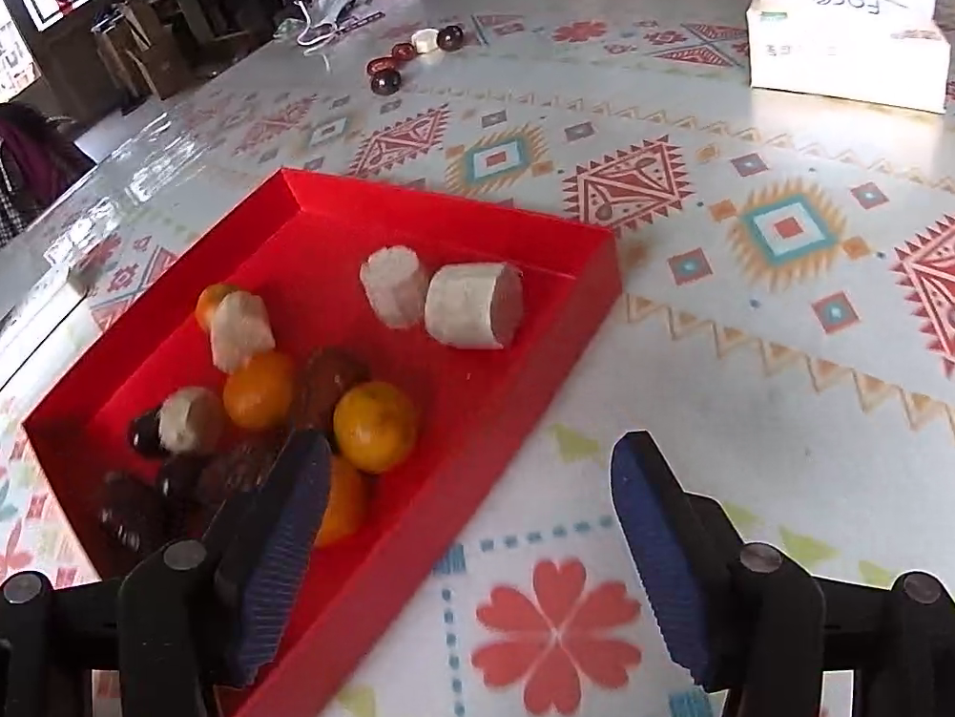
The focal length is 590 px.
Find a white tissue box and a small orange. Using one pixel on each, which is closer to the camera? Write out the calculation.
White tissue box: pixel (866, 49), depth ≈ 27.6 cm
Small orange: pixel (373, 414), depth ≈ 20.3 cm
Compare the depths: 20.3 < 27.6
Answer: small orange
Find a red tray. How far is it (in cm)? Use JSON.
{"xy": [299, 238], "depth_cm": 35.6}
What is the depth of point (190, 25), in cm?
363.5
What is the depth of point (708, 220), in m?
0.27
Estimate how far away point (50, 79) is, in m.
3.71
